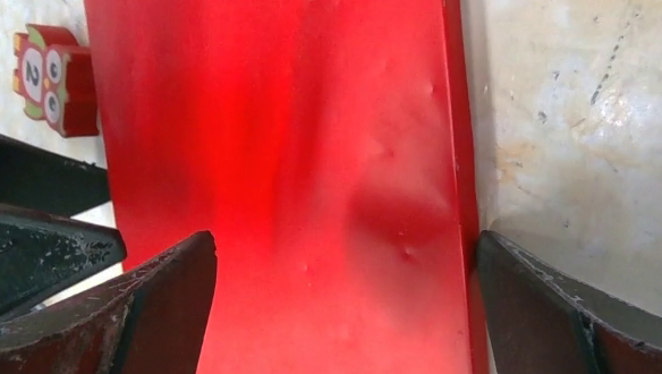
### Is the point at (x=497, y=270) nearer to the camera than the point at (x=229, y=298), or the other way round?
The point at (x=497, y=270).

### So how far away from us is the point at (x=265, y=230) in this picture, in metres? No need to be exact.
0.20 m.

### For this image, determine the depth of the point at (x=312, y=360). [metres] No need to be exact.
0.19 m.

### Is the point at (x=265, y=246) further away from the camera than the point at (x=505, y=371)? Write 1 for yes and 0 for no.
1

### How far would I have to move to get from the point at (x=505, y=371) to the point at (x=602, y=349) in a straight line, in metres? No need to be exact.
0.05 m.

### What distance separates the point at (x=602, y=349) from the camera, in metres? No need to be exact.
0.07 m.

